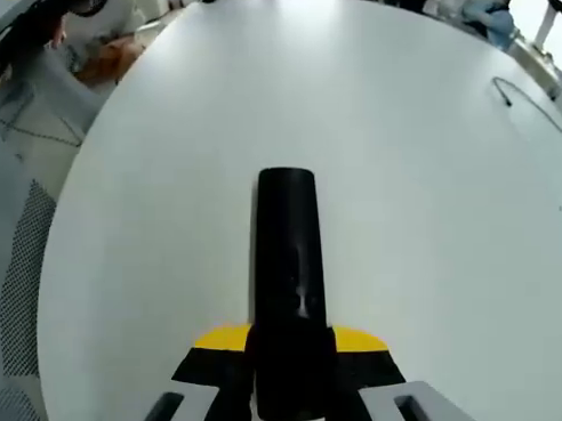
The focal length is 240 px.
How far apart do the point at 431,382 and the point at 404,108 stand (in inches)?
9.64

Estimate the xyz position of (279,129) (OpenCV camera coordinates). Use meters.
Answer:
(-0.002, -0.067, 0.193)

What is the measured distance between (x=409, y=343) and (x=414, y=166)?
137mm

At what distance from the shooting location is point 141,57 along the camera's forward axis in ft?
0.931

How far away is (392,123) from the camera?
19.9cm

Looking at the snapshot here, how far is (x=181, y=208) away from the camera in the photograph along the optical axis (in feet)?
0.525

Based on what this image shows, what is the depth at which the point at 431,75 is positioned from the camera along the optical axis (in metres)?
0.254

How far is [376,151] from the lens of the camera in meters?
0.183

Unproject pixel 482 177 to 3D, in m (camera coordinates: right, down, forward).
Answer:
(0.196, -0.033, 0.174)

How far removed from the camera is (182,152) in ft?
0.602

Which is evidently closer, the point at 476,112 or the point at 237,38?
the point at 476,112

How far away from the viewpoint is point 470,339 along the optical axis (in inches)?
4.40

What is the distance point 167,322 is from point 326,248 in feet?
0.359

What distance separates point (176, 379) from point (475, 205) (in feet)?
0.768

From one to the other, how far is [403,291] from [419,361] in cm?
4.9

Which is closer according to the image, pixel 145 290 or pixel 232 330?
pixel 232 330

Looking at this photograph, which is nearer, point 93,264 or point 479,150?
point 93,264

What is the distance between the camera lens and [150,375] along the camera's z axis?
0.108m

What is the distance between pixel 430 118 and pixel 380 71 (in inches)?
3.60

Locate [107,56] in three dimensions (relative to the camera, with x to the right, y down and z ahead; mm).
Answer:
(-601, -529, 542)

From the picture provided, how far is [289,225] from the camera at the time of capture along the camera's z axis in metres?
0.131

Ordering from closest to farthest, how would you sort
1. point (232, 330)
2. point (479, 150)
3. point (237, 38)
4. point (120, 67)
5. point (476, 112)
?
point (232, 330)
point (479, 150)
point (476, 112)
point (237, 38)
point (120, 67)

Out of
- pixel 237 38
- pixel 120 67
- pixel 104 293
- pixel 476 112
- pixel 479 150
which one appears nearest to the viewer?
pixel 104 293
